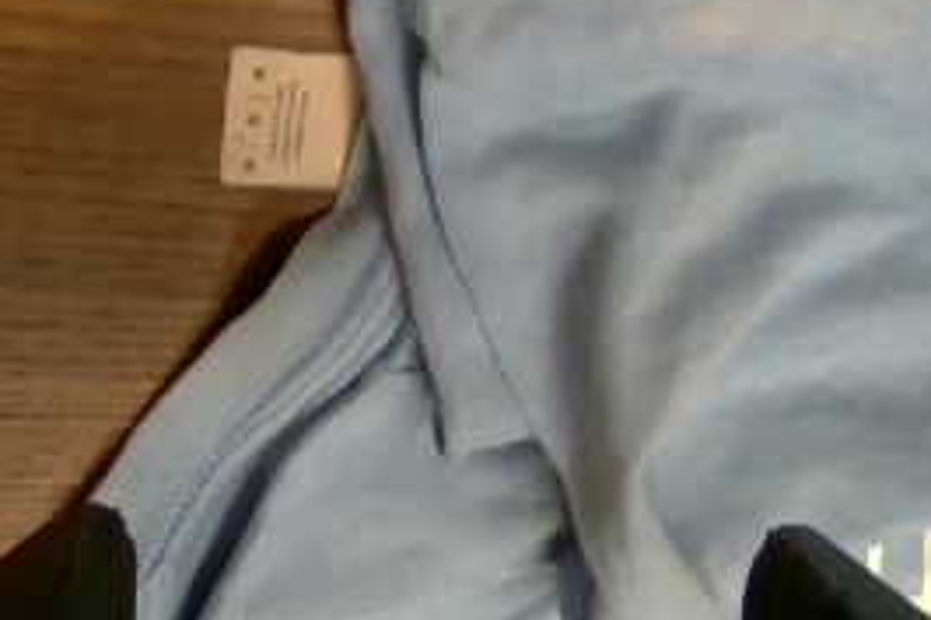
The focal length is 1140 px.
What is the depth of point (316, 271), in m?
0.22
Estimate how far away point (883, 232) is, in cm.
24.5
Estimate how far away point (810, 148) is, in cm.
23.8
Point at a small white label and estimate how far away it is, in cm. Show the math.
Pixel: (292, 89)
Endpoints: (288, 54), (288, 187)
Span in pixels = 187 - 54 = 133 px
True span ~ 2.5 cm
Depth = focal length * true span / span in pixels = 1140 * 2.5 / 133 = 21.4 cm
